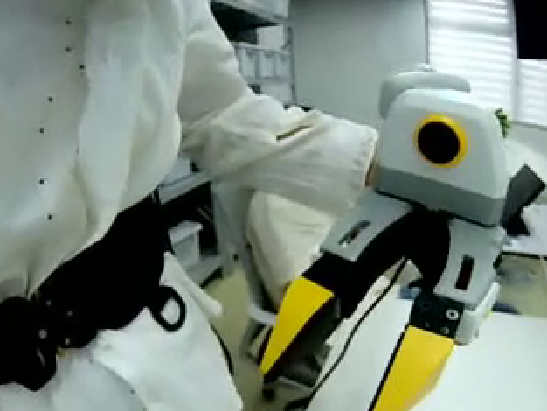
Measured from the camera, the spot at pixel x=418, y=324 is 14.2 centimetres away.
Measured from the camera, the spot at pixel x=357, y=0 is 387.7 centimetres away.
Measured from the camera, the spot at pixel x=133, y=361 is 20.4 centimetres away.
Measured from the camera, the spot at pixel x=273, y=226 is 90.7 centimetres away.
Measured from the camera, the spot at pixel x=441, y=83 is 19.3 centimetres away.
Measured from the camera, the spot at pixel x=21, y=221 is 14.8 centimetres away.
